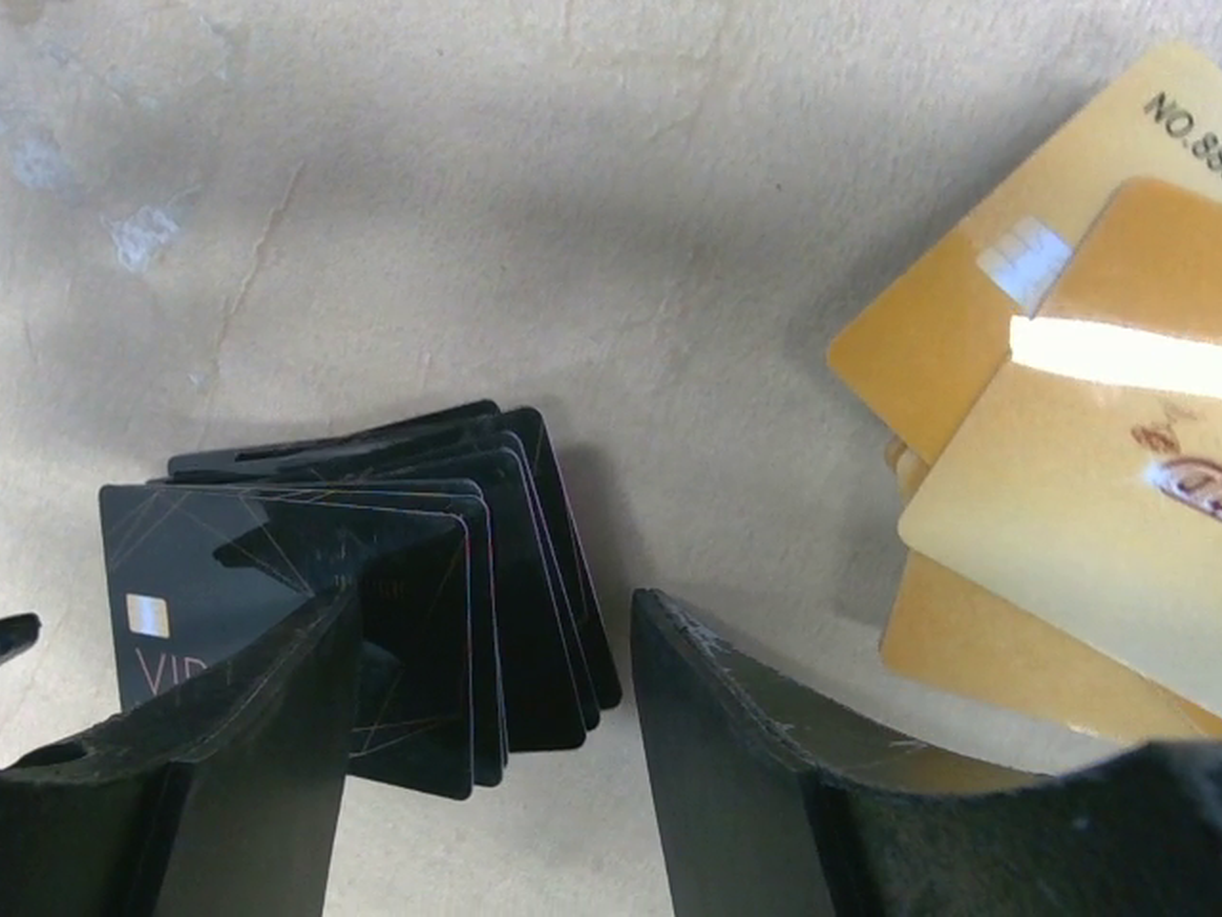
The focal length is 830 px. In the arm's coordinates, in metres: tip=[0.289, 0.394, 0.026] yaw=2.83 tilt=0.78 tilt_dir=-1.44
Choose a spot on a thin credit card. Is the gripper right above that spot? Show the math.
Thin credit card: at (1171, 125)
Going straight down, the gripper lands at: (499, 616)
Offset right in the image ≈ 0.091 m
Offset up in the image ≈ 0.072 m
Image right, in the arm's axes = (cos(yaw), sin(yaw)) = (cos(2.83), sin(2.83)) = (-0.952, 0.307)
Image up, in the arm's axes = (-sin(yaw), cos(yaw)) = (-0.307, -0.952)
Move = offset right · image right + offset up · image up = 0.091 · (-0.952, 0.307) + 0.072 · (-0.307, -0.952) = (-0.109, -0.041) m
New position = tip + move = (0.289, 0.394) + (-0.109, -0.041) = (0.180, 0.353) m
Length of the move = √((-0.109)² + (-0.041)²) = 0.116 m
Lined up (within 0.02 m)? 0.116 ≥ 0.02, so no
